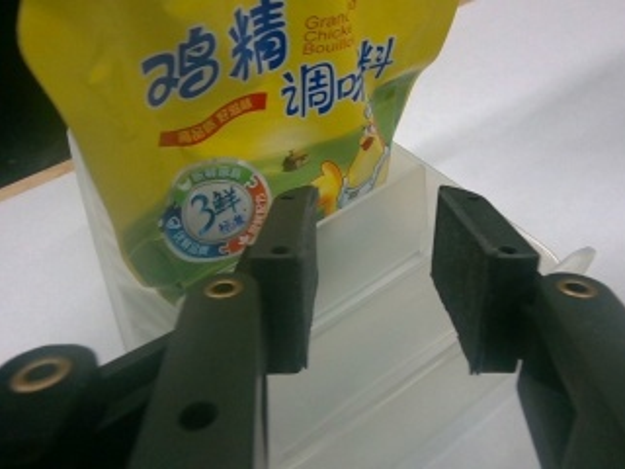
**Question:** How far does the camera sit from the pouch at pixel (229, 96)?
**Answer:** 14.4 cm.

**Question:** the depth at point (428, 426)?
**Answer:** 17.8 cm.

**Question:** Point (430, 53) and point (567, 221): which of them is farther from the lens?
**Answer:** Point (567, 221).

**Question:** For point (278, 36) and point (620, 428), how much farther from the camera is the first?
**Answer:** 9.2 cm.

